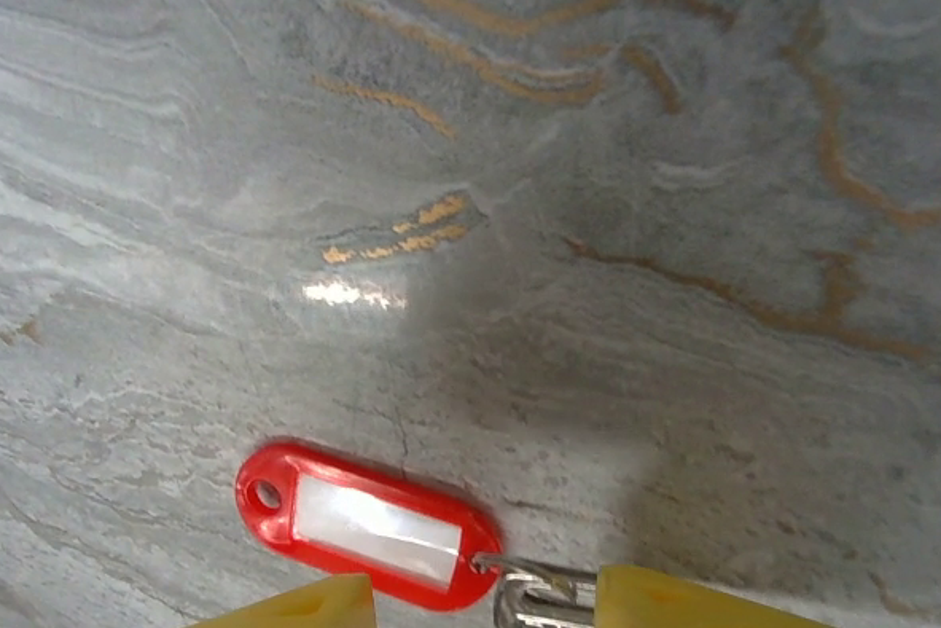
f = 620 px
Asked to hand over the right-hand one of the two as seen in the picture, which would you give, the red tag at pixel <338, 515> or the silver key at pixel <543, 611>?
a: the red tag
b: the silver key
b
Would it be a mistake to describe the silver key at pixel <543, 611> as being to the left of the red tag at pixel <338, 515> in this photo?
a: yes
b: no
a
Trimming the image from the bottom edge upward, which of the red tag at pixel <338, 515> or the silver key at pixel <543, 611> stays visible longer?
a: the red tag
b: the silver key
a
